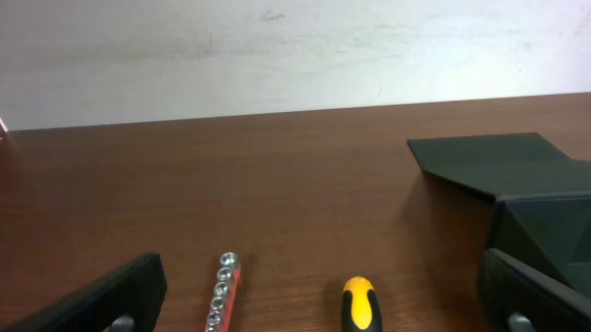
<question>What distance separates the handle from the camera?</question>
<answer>23.0 cm.</answer>
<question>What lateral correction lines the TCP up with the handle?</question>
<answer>2.7 cm right.</answer>
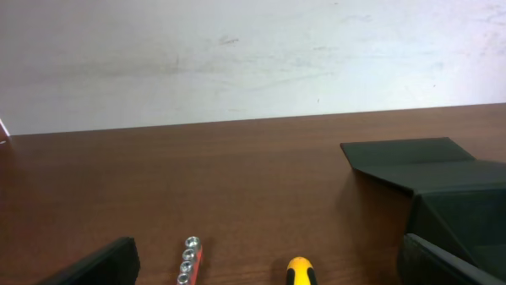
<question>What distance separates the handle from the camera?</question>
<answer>23.3 cm.</answer>
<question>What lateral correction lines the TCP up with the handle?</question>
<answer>2.8 cm right.</answer>
